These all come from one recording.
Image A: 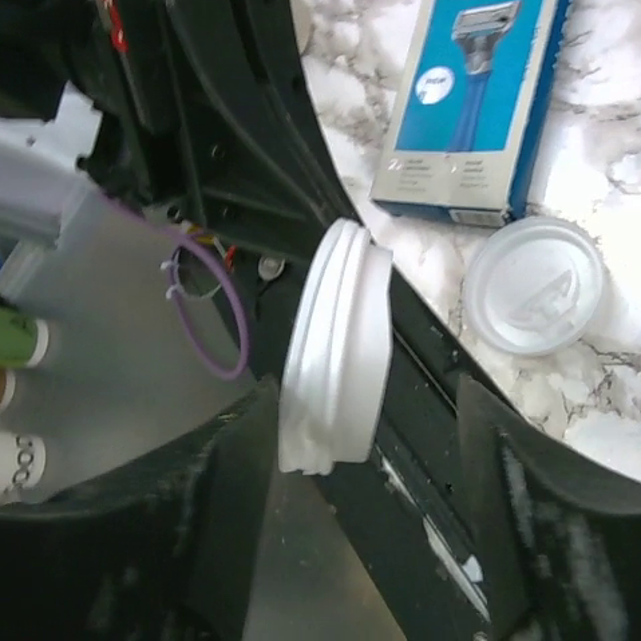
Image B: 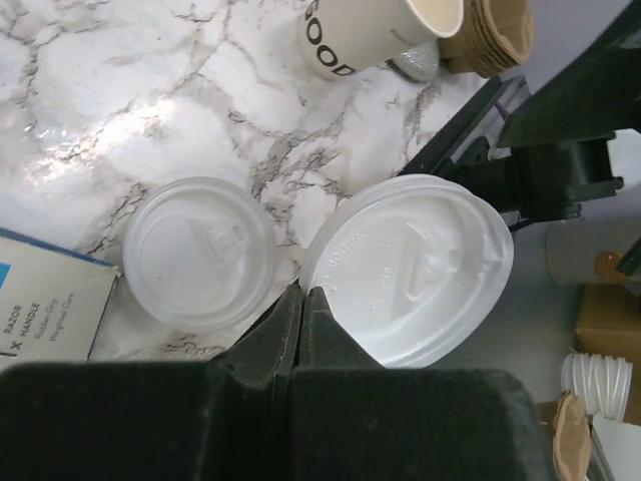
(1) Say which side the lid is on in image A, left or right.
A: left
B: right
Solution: B
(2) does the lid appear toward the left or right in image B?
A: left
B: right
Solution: A
